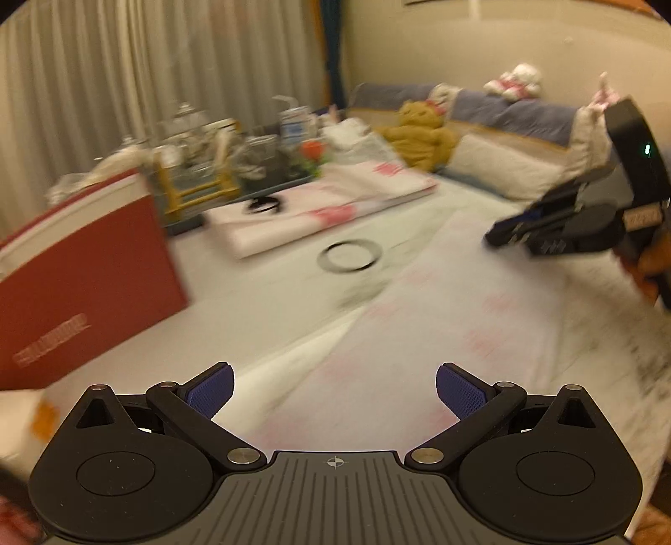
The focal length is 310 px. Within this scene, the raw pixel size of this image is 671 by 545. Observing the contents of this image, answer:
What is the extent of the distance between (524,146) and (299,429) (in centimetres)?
139.7

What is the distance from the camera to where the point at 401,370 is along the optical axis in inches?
7.36

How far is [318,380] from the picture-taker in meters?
0.187

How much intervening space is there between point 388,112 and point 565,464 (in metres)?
1.971

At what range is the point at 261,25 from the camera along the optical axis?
156.0 cm

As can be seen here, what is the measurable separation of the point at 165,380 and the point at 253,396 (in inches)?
2.84

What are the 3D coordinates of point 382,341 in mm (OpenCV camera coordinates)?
(32, 34, 209)

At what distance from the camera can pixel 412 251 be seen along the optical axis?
0.973 feet

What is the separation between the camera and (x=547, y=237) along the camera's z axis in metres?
0.190

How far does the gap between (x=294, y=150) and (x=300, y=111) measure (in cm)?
13.3

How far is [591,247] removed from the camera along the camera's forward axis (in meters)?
0.154

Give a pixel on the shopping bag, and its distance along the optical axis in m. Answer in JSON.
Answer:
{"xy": [440, 319], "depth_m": 0.219}

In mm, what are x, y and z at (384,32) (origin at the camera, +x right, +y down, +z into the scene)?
(339, -1760, 1582)

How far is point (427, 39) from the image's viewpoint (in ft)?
4.542

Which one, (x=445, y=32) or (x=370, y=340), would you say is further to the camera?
(x=445, y=32)

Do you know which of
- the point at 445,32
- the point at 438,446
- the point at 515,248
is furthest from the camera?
the point at 445,32

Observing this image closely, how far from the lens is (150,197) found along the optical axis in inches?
7.74

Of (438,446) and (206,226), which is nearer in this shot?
(438,446)
